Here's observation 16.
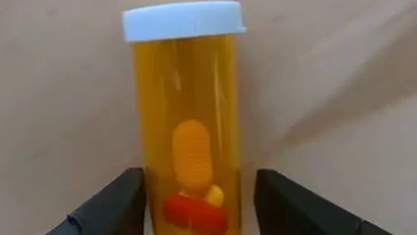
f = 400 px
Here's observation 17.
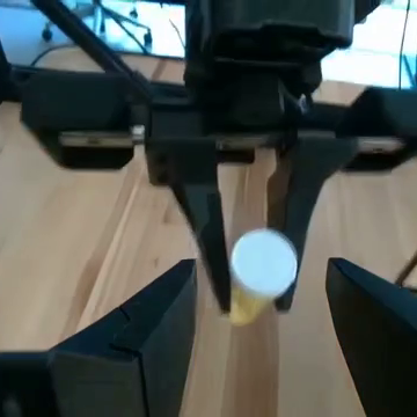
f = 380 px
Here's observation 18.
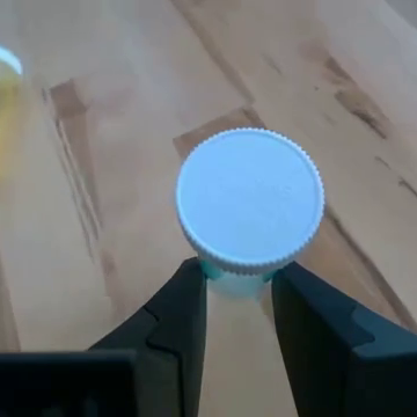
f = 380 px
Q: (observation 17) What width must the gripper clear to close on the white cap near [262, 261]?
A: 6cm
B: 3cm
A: B
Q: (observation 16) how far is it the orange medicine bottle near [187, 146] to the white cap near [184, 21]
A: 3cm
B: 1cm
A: A
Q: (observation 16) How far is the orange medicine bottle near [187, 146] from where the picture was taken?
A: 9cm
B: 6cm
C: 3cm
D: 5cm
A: A
